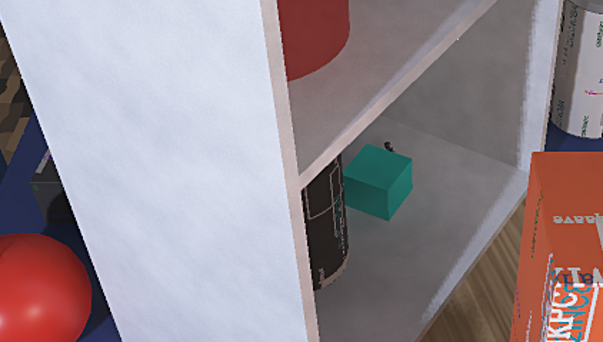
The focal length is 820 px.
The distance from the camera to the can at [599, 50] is 57.5 centimetres.
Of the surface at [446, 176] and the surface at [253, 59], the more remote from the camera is the surface at [446, 176].
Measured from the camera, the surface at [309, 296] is 36.4 centimetres away.
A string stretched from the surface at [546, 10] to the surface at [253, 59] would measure 29.3 centimetres.
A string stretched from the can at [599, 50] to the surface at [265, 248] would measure 34.2 centimetres.
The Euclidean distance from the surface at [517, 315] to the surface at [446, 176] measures 25.8 centimetres.
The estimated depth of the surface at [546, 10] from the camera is 50.9 centimetres.
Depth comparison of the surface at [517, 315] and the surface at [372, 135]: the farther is the surface at [372, 135].
